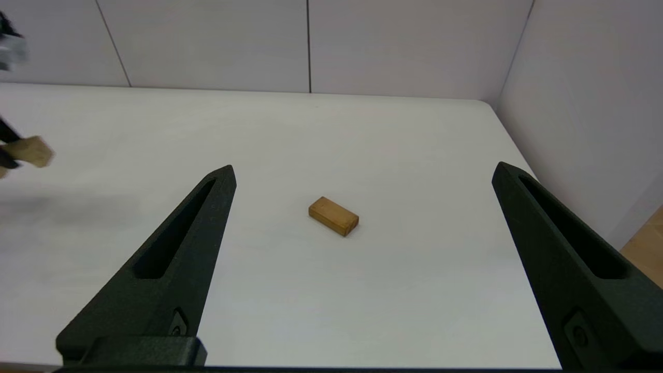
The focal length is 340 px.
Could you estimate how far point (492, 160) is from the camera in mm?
546

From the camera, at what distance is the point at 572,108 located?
1.553ft

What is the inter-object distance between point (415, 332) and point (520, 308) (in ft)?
0.38

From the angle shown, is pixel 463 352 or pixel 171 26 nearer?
pixel 463 352

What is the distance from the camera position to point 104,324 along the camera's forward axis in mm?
65

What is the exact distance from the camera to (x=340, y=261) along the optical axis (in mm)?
387

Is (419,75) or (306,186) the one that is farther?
(419,75)

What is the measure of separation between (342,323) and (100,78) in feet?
2.40

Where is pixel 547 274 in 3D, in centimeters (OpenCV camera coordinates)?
(5.8, 2.3, 8.9)

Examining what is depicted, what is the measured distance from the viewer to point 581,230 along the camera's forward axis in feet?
0.29

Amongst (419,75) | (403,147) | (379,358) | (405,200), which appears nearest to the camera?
(379,358)

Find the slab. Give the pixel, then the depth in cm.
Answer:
[333, 216], 42.3 cm

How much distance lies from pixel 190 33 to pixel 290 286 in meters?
0.54

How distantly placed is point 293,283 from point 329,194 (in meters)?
0.15

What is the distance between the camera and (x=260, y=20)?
0.62 metres

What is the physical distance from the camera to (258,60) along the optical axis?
2.181ft

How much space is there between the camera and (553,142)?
0.51 m

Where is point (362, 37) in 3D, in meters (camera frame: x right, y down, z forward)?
(0.056, -0.284, 0.627)
